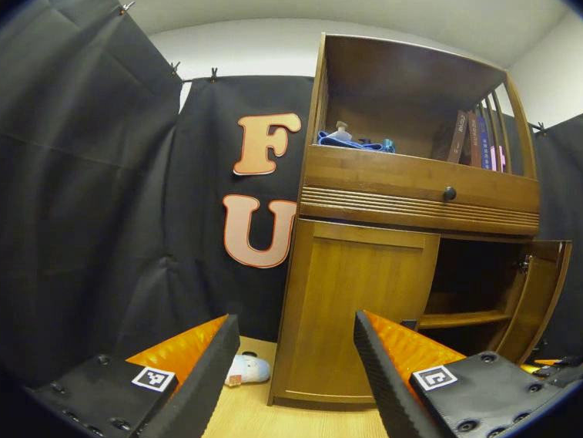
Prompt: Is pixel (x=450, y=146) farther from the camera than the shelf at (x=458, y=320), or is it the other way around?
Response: pixel (x=450, y=146)

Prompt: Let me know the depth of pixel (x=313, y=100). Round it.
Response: 48cm

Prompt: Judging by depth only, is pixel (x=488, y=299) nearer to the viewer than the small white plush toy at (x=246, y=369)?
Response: yes

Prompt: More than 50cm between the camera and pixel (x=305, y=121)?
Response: yes

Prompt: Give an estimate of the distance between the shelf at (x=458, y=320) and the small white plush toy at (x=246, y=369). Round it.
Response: 58cm

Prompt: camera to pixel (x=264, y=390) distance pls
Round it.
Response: 58cm

